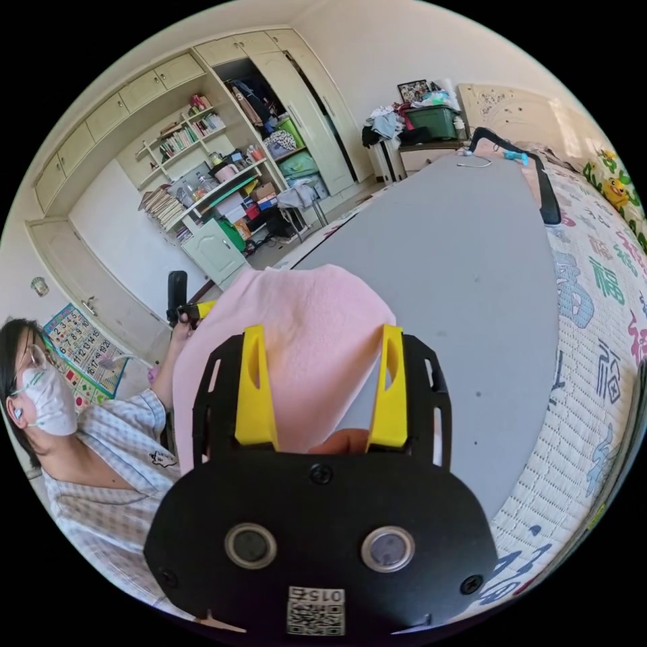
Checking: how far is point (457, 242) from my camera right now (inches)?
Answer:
10.4 inches or so.
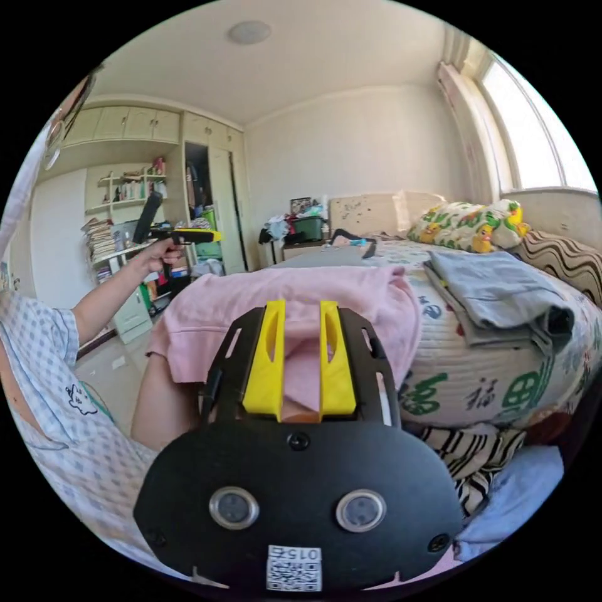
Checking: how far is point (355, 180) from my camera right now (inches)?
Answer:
93.0 inches or so.
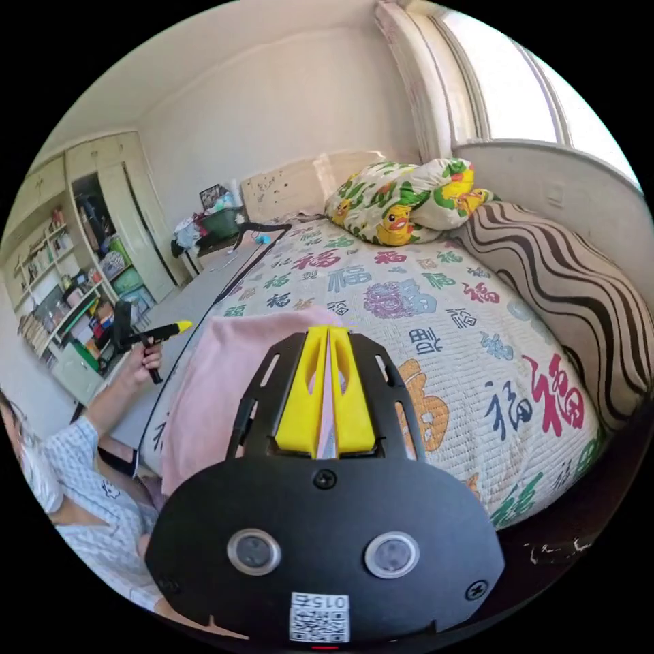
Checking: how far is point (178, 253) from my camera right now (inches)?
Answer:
79.7 inches or so.
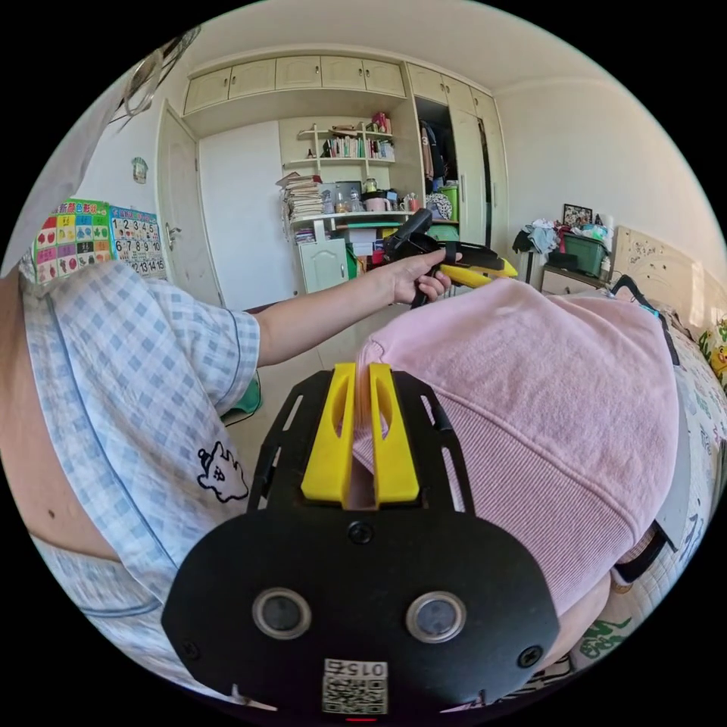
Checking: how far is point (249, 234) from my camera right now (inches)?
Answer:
83.3 inches or so.
